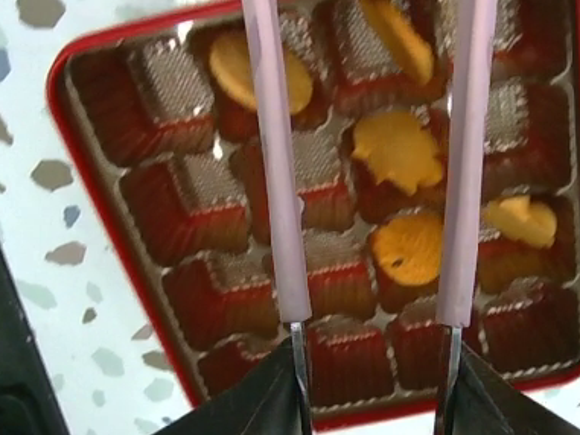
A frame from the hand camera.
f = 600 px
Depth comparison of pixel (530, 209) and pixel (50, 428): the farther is pixel (50, 428).
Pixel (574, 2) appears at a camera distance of 19.0 cm.
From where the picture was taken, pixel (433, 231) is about 26.5 cm away.
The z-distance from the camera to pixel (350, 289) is 27.4 cm.
